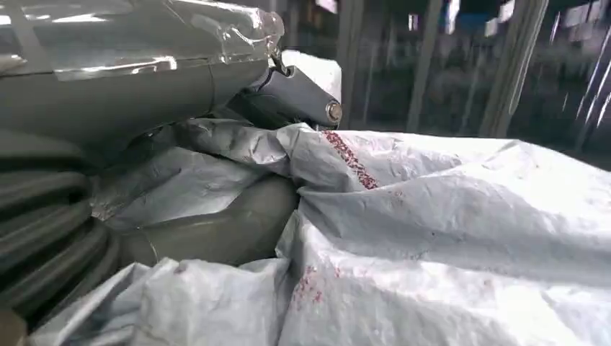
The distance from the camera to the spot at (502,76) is 2.1 metres.
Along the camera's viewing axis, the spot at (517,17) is 2.0 metres out.
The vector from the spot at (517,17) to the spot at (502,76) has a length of 0.4 metres.
